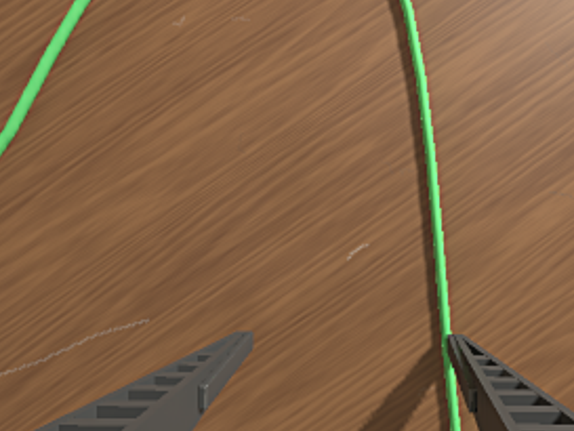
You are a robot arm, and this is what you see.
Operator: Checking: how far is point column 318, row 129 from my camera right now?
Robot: It's 13 centimetres away.
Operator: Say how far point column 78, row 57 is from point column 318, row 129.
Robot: About 8 centimetres.
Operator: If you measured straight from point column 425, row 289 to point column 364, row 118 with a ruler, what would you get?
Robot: Straight line: 6 centimetres.
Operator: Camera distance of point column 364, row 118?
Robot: The camera is 12 centimetres from point column 364, row 118.
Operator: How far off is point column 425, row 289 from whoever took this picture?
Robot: 12 centimetres from the camera.
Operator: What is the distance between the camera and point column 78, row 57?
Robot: 14 centimetres from the camera.
